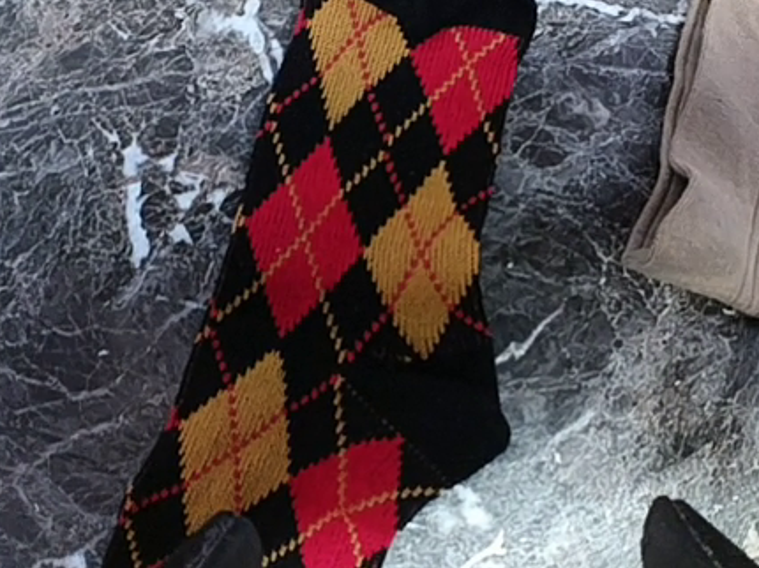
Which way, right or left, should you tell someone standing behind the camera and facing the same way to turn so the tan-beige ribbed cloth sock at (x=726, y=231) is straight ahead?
right
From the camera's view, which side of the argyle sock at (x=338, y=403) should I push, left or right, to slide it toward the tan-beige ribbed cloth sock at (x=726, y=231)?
left
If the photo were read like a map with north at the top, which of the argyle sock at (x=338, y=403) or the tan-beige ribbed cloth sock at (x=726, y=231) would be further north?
the tan-beige ribbed cloth sock
